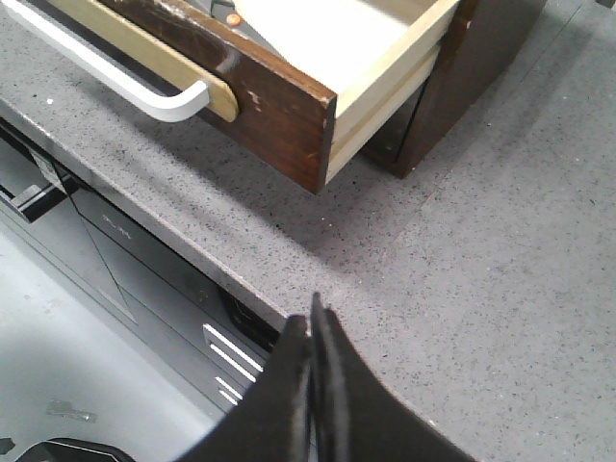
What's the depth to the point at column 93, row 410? About 108.7 centimetres
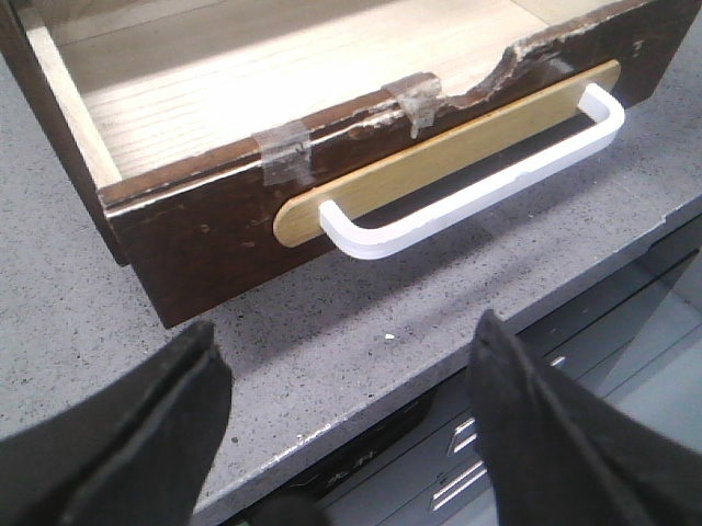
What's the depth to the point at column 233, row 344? About 34.9 centimetres
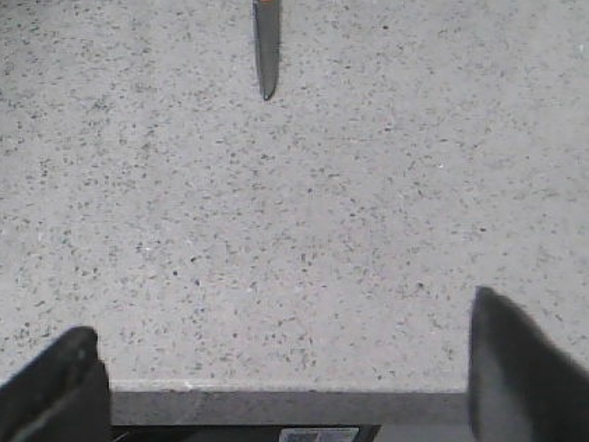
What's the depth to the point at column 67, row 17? About 37.3 centimetres
